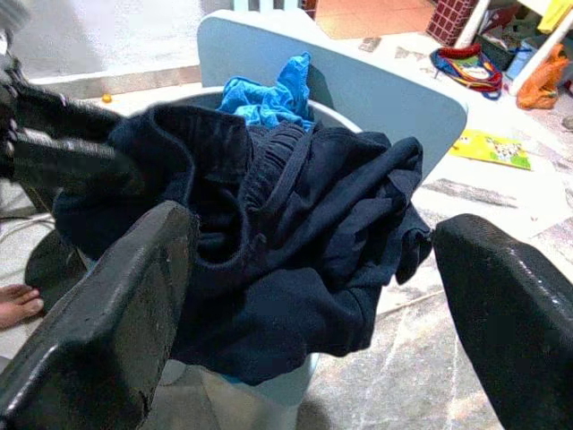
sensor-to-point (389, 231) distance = 0.293 metres
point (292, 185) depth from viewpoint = 0.276 metres
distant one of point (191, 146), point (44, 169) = point (191, 146)
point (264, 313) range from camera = 0.250 metres
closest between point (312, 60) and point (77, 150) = point (77, 150)
